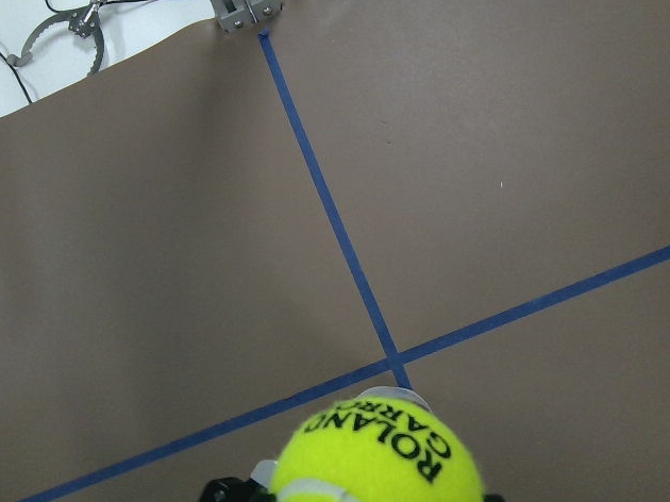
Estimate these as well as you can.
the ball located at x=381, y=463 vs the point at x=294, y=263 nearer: ball located at x=381, y=463
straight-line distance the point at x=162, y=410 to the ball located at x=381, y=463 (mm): 356
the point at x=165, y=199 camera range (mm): 488
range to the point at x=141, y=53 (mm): 534
